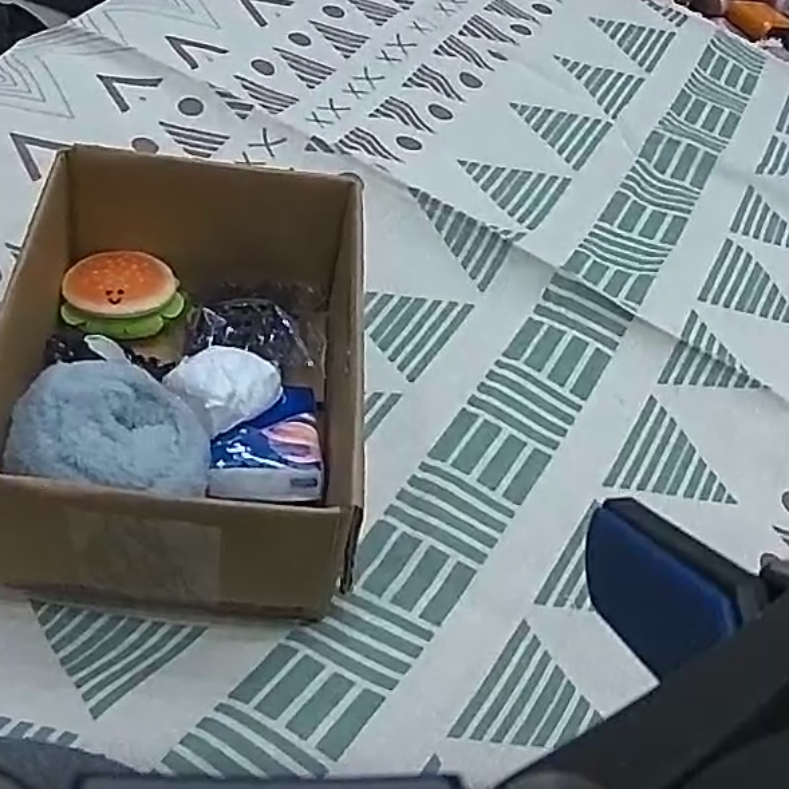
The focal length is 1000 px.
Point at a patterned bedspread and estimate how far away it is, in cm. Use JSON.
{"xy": [611, 315], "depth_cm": 55.4}
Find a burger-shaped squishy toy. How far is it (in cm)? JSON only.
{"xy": [122, 291], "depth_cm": 50.6}
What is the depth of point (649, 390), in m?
0.525
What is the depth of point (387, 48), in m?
0.733
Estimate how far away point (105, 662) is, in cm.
39.8
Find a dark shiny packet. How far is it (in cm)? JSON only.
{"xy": [256, 315], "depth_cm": 49.2}
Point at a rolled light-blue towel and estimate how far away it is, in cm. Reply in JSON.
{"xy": [109, 436], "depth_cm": 39.1}
